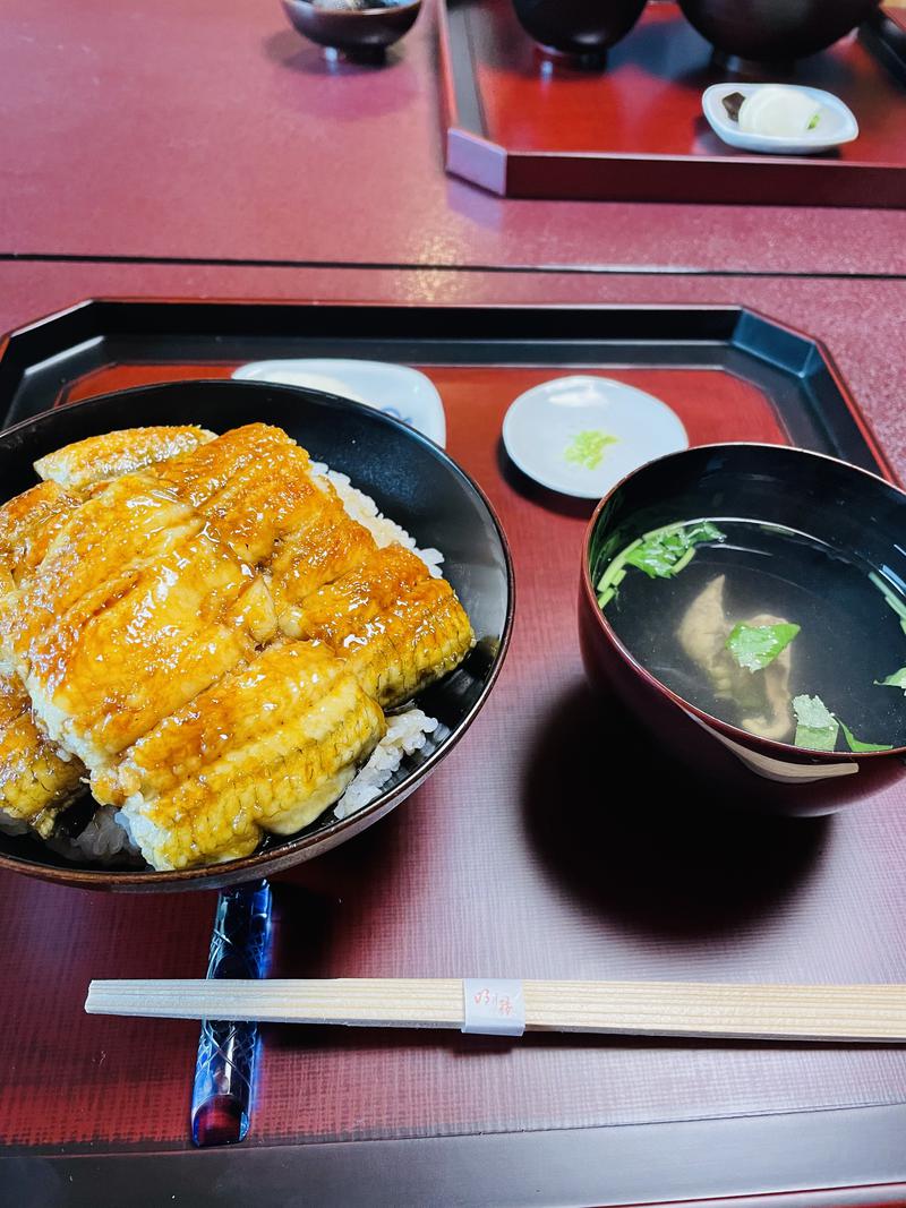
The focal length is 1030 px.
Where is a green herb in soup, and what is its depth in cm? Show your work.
Location: (657, 555)
Edge pixels: (598, 584), (714, 524)
Apparent span = sqrt((714 - 598)^2 + (584 - 524)^2) = 131 px
True span ≈ 4.0 cm
Distance from the camera = focal length * true span / apparent span = 1030 * 4.0 / 131 = 31.5 cm
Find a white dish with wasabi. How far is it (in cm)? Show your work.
Location: (587, 434)
Edge pixels: (503, 436), (684, 429)
Apparent span = sqrt((684 - 503)^2 + (436 - 429)^2) = 181 px
True span ≈ 7.1 cm
Distance from the camera = focal length * true span / apparent span = 1030 * 7.1 / 181 = 40.4 cm
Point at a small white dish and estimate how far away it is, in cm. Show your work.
Location: (364, 386)
Edge pixels: (242, 365), (441, 407)
Apparent span = sqrt((441 - 242)^2 + (407 - 365)^2) = 203 px
True span ≈ 7.9 cm
Distance from the camera = focal length * true span / apparent span = 1030 * 7.9 / 203 = 40.1 cm
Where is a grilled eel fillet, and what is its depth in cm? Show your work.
Location: (248, 757)
Edge pixels: (131, 832), (359, 685)
Apparent span = sqrt((359 - 131)^2 + (832 - 685)^2) = 271 px
True span ≈ 6.4 cm
Distance from the camera = focal length * true span / apparent span = 1030 * 6.4 / 271 = 24.3 cm
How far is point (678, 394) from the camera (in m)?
0.426
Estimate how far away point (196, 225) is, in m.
0.501
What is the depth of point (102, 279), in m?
0.463
